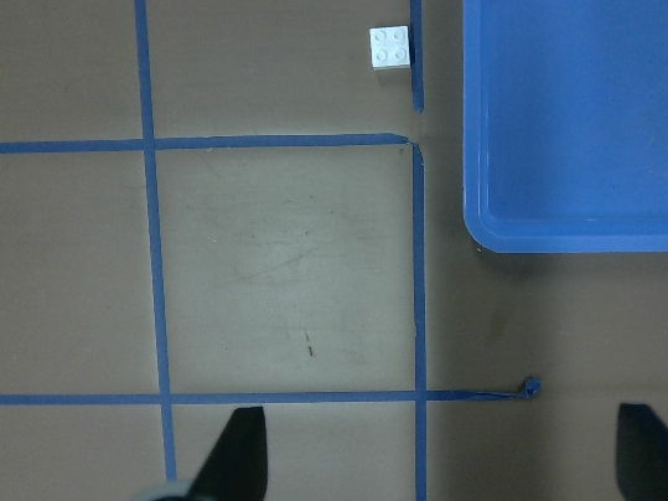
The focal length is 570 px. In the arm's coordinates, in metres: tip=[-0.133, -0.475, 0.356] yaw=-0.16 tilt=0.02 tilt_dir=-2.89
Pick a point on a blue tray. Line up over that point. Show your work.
Blue tray: pixel (628, 48)
Going straight down, the gripper lands at: (419, 224)
Gap right in the image: about 0.183 m
Gap up in the image: about 0.153 m
Image right, in the arm's axes = (cos(yaw), sin(yaw)) = (cos(-0.16), sin(-0.16)) = (0.987, -0.159)
Image up, in the arm's axes = (-sin(yaw), cos(yaw)) = (0.159, 0.987)
Move = gap right * image right + gap up * image up = 0.183 * (0.987, -0.159) + 0.153 * (0.159, 0.987) = (0.205, 0.122) m
Target = tip + move = (-0.133, -0.475) + (0.205, 0.122) = (0.072, -0.353) m
Distance to move = sqrt(0.205^2 + 0.122^2) = 0.239 m
Lined up before the move (within 0.02 m)? 0.239 >= 0.02, so no
